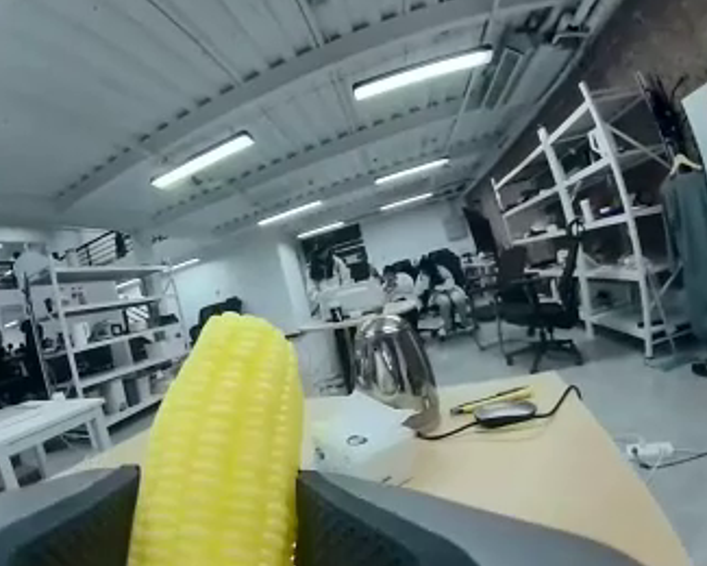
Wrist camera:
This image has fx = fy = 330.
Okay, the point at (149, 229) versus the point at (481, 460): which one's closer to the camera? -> the point at (481, 460)
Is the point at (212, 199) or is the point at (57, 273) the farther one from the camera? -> the point at (212, 199)
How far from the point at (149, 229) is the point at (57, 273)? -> ~6.8 feet
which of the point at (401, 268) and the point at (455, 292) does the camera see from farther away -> the point at (401, 268)
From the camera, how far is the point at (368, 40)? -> ~7.7 feet
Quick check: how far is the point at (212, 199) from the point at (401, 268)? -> ~9.5 feet
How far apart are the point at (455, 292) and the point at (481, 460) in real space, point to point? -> ~13.1 feet
